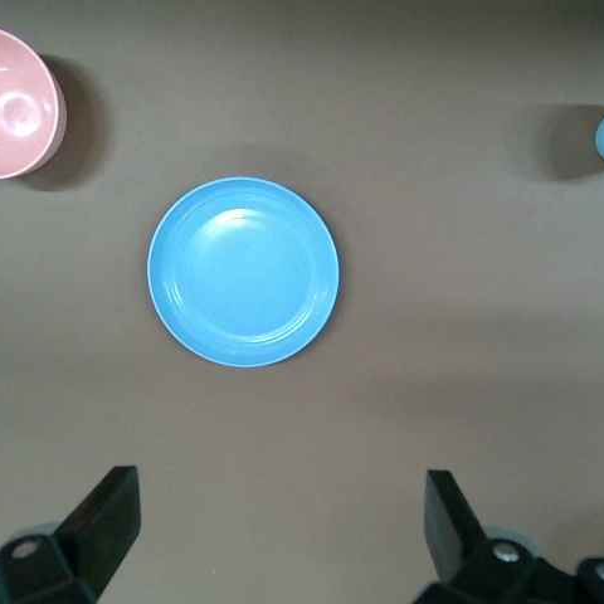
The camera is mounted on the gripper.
**Question:** The blue plate less wide than 31 centimetres?
A. No B. Yes
**Answer:** B

**Question:** Estimate how far from the lens the blue plate is.
A. 52 centimetres B. 29 centimetres C. 95 centimetres
**Answer:** A

